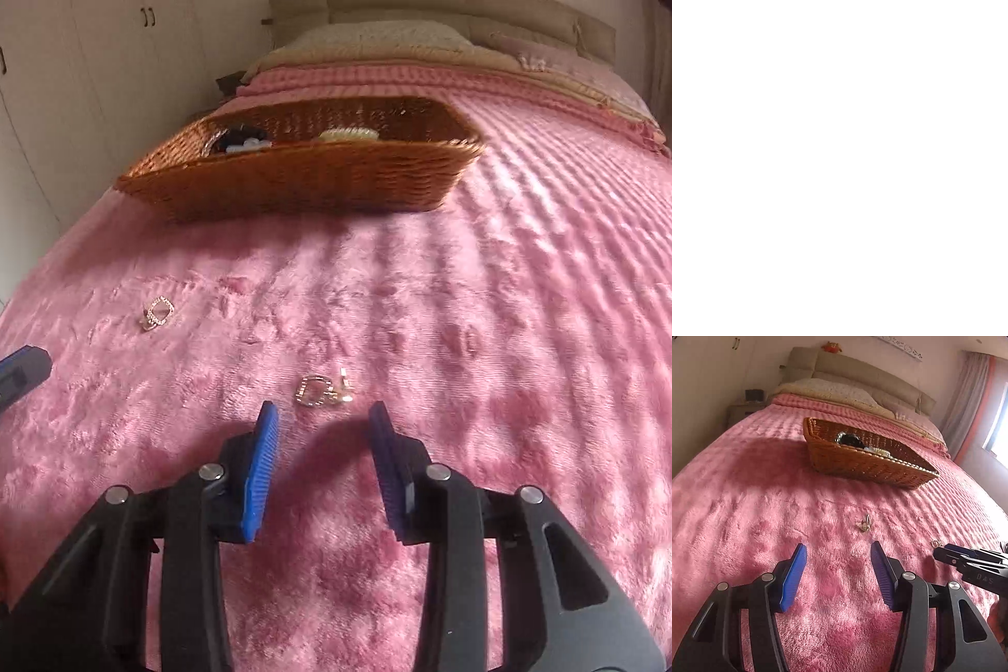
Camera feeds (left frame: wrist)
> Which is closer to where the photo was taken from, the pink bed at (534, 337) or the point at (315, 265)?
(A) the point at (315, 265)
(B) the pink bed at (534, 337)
(B)
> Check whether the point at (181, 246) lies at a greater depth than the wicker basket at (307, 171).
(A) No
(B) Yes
(B)
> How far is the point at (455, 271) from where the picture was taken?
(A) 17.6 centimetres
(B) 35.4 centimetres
(A)
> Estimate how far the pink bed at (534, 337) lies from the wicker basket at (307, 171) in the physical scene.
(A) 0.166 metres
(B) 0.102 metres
(A)
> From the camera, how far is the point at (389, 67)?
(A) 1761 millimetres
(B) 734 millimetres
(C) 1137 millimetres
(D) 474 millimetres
(B)
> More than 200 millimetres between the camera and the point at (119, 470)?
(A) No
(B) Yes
(A)
